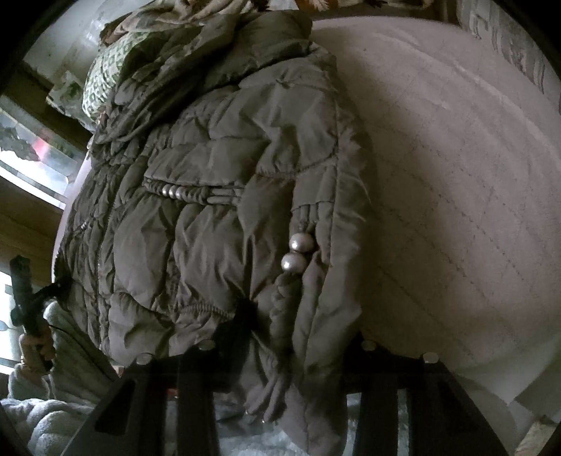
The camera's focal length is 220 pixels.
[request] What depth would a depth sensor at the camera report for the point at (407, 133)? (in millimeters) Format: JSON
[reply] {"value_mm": 137}
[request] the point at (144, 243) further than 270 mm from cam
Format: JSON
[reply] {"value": false}
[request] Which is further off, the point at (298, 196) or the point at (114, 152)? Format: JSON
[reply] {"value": "point at (114, 152)"}
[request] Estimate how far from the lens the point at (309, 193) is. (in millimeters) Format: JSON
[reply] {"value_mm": 103}
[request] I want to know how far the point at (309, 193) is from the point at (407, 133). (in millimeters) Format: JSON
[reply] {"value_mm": 114}
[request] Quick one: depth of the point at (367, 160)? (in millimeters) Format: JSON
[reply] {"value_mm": 99}
